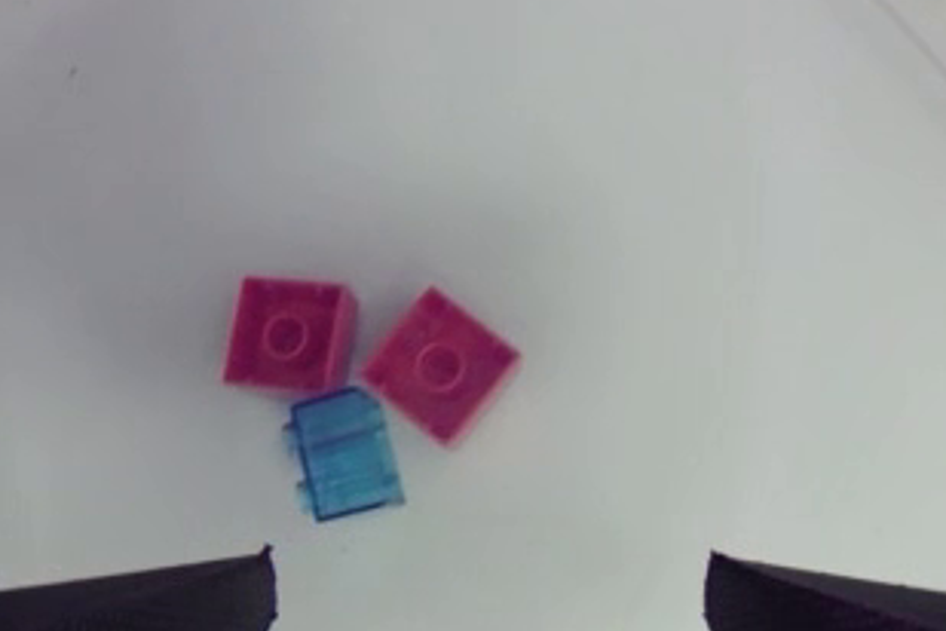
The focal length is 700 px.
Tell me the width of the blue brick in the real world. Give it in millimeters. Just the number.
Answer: 25
